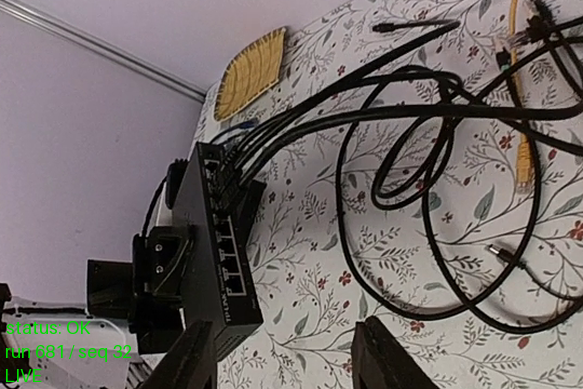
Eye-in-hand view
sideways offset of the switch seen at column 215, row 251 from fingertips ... Left 4.4 cm.
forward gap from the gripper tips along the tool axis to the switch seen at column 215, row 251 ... 12.2 cm.
